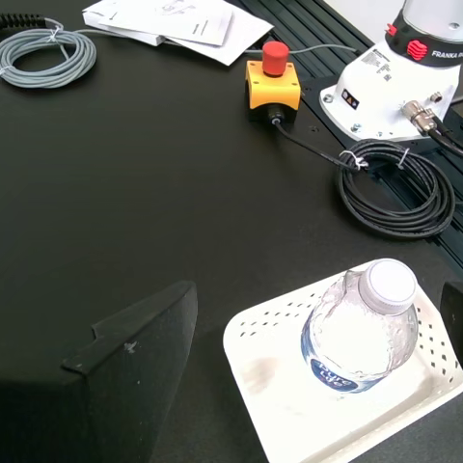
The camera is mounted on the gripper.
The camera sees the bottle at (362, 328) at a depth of 0.207 metres.
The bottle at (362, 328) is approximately 0.061 metres in width.
